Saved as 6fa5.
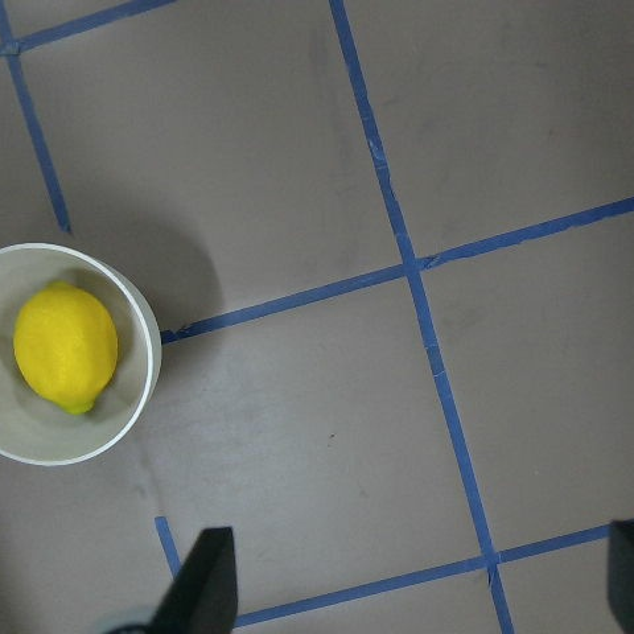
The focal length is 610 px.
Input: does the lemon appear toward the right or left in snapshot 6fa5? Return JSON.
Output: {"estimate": "left"}
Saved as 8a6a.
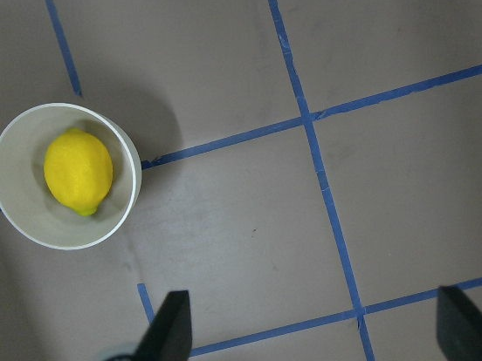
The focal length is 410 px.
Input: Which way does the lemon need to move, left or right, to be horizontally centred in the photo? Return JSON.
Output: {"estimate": "right"}
